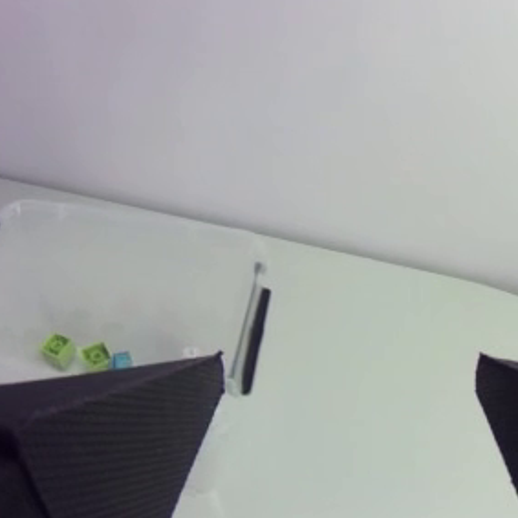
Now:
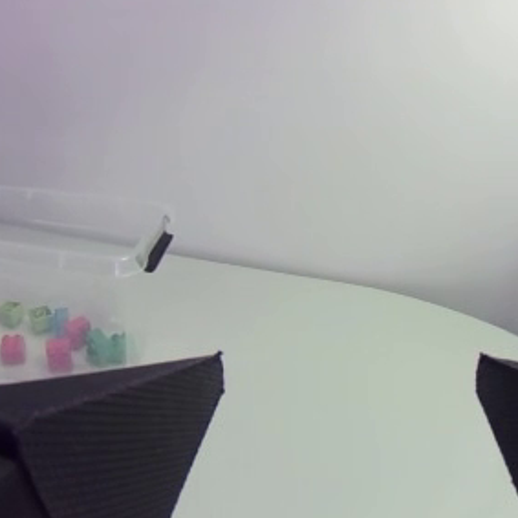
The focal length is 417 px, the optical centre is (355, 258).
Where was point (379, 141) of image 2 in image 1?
out of view
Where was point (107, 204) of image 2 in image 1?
[171, 231]
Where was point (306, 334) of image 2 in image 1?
[427, 371]
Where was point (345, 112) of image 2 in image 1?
[492, 79]
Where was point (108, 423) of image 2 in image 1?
on the gripper
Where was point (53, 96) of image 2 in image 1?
[100, 42]
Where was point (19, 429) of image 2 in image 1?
on the gripper
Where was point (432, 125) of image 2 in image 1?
out of view
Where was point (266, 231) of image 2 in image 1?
[378, 215]
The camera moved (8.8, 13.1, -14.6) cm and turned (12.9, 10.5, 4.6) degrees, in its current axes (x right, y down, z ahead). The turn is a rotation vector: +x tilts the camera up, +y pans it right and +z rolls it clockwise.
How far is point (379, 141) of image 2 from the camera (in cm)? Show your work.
Same point in image 1: out of view, so can't triangulate
Estimated depth ≈ 73.7 cm
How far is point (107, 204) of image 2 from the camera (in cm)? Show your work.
Same point in image 1: (171, 231)
Lens distortion: too large to triangulate
Estimated depth ≈ 44.5 cm
